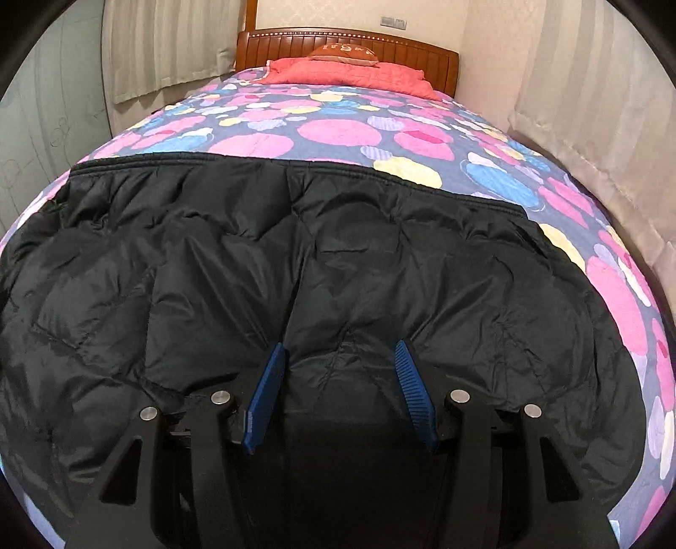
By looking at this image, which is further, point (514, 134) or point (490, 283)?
point (514, 134)

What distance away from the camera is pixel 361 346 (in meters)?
0.118

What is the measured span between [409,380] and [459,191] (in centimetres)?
30.3

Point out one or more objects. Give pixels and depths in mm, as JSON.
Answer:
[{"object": "large black puffer jacket", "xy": [338, 262], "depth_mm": 141}, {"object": "red pillow", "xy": [351, 74], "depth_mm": 962}]

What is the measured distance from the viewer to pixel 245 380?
0.264 ft

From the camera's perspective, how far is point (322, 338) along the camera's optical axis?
0.118 meters

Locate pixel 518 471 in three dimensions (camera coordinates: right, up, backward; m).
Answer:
(0.046, -0.049, -0.042)

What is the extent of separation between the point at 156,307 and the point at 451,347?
0.153 meters

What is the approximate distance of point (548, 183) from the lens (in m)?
0.437

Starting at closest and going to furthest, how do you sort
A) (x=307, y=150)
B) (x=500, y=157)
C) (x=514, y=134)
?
(x=307, y=150)
(x=500, y=157)
(x=514, y=134)

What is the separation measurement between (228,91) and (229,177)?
43.95 inches

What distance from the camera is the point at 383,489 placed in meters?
0.077

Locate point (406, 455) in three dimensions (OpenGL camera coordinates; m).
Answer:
(0.027, -0.071, -0.088)

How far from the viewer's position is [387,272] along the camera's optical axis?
0.451 feet

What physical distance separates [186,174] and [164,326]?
125mm

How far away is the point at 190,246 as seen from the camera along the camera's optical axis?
0.424ft

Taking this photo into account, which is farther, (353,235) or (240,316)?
(353,235)

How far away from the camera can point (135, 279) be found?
0.396ft
